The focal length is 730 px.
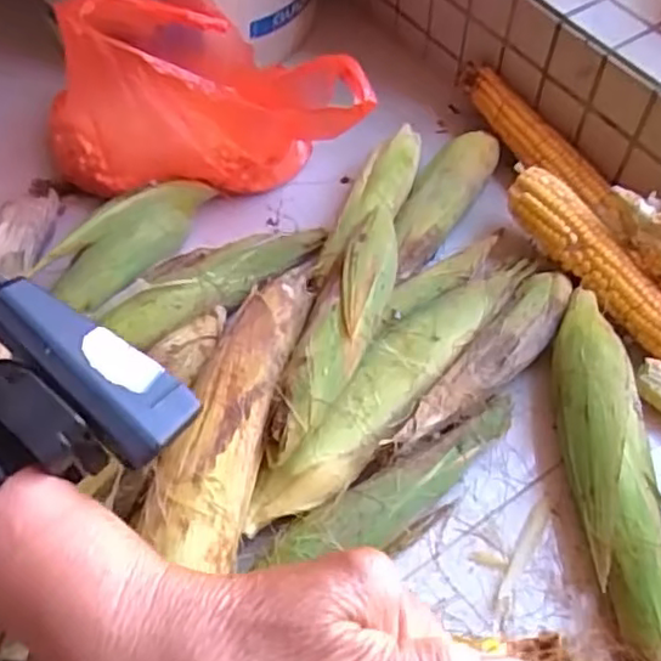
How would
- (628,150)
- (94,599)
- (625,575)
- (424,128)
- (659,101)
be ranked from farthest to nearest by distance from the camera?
1. (424,128)
2. (628,150)
3. (659,101)
4. (625,575)
5. (94,599)

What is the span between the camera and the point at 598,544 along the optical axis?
435 millimetres

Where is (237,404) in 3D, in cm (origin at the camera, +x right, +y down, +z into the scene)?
(-5.3, 4.2, 41.8)

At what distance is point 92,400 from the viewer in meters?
0.222

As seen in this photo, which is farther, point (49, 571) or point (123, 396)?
point (123, 396)

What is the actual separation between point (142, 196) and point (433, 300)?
231 millimetres

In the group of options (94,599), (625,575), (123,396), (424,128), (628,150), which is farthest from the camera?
(424,128)

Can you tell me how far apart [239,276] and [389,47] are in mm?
386

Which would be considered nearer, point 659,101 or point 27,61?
point 659,101

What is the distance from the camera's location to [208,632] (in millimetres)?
198

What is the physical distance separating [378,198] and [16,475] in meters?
0.406

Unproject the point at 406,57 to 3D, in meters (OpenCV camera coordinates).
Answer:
(0.080, -0.288, 0.763)

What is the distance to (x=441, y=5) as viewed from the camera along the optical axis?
0.678m

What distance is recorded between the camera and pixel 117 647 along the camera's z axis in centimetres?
19.6

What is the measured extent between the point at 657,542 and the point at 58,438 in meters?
0.355

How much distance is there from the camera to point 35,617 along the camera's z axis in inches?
7.90

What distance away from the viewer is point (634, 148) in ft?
1.844

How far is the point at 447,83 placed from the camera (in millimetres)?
710

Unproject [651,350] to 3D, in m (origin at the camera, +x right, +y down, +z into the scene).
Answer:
(0.234, 0.015, 0.520)

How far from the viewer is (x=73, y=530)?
207 millimetres

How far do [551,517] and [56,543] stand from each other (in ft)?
1.169

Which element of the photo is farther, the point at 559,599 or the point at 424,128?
the point at 424,128

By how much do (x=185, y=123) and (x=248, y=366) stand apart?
23.1cm
